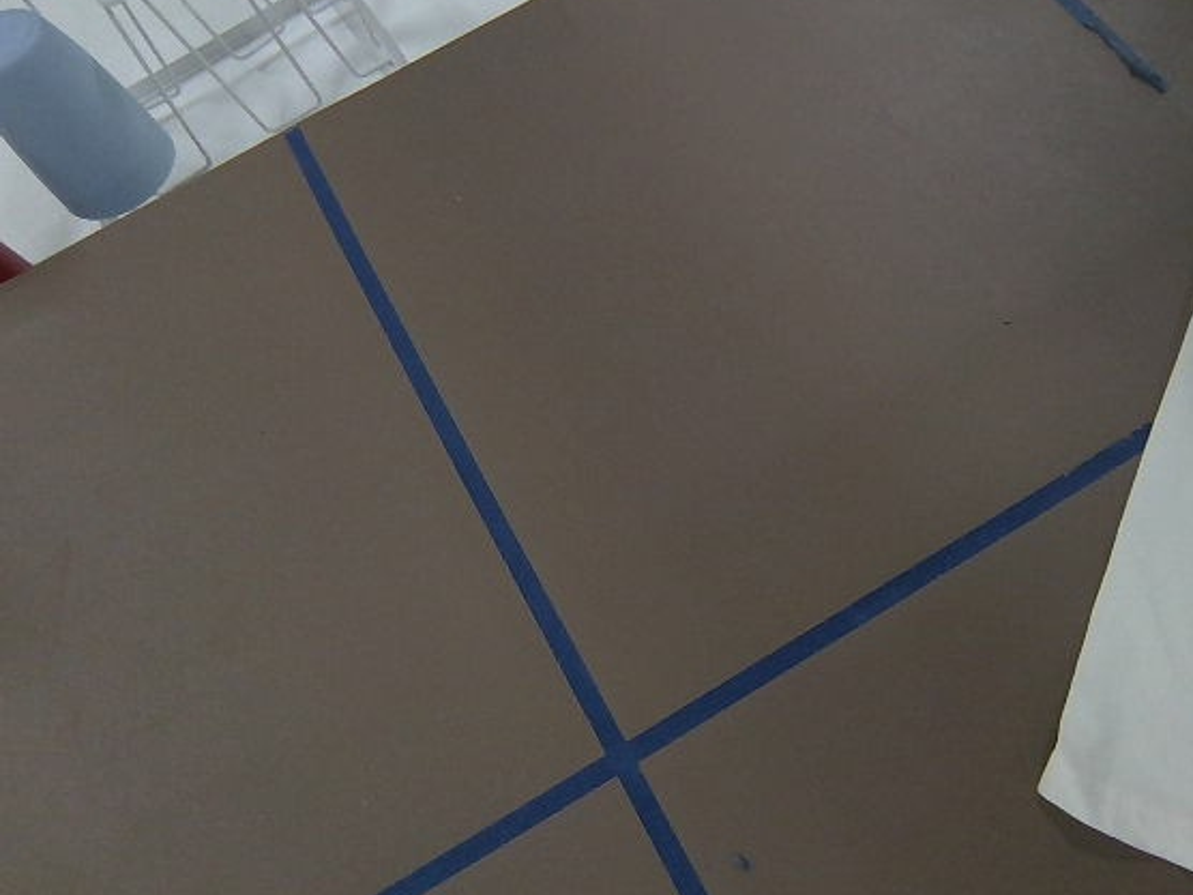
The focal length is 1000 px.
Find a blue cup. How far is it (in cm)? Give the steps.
Location: (76, 108)
Opposite edges: (22, 158), (109, 71)
Size in pixels = sqrt((109 - 22)^2 + (158 - 71)^2) = 123 px
Real size ≈ 7.3 cm
Depth = focal length * real size / size in pixels = 1000 * 7.3 / 123 = 59.3 cm
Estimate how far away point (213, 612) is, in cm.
47.2
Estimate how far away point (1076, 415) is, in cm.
45.8
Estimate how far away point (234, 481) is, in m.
0.49
